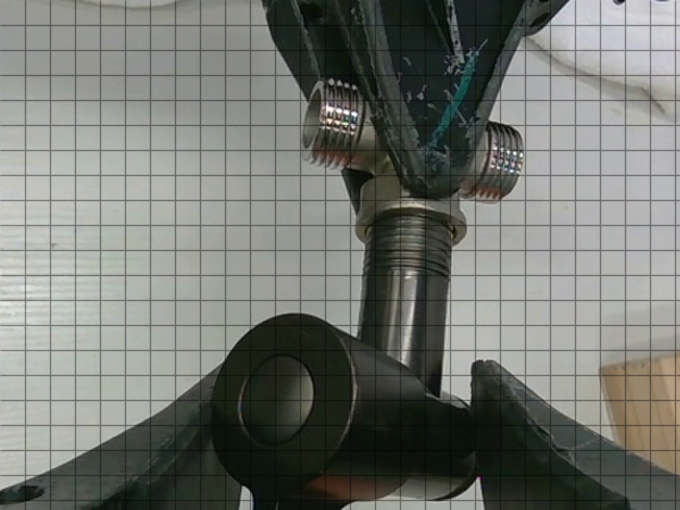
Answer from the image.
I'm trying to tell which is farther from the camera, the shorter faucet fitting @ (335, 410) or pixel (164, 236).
Pixel (164, 236).
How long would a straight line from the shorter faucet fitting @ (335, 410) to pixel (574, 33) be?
Roughly 18.1 inches in a straight line.
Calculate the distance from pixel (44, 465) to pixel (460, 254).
That's roughly 10.2 inches.
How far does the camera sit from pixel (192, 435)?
Somewhere near 3.8 inches.
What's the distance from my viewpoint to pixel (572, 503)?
I'd estimate 2.9 inches.
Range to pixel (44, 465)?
I'd say 11.1 inches.
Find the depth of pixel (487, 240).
Maybe 16.6 inches.
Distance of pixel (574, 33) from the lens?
Somewhere near 19.2 inches.
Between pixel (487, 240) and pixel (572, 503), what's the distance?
It comes to 14.0 inches.
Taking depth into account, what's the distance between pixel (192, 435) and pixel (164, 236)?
Just about 9.8 inches.
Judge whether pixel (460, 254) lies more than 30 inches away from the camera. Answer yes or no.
no
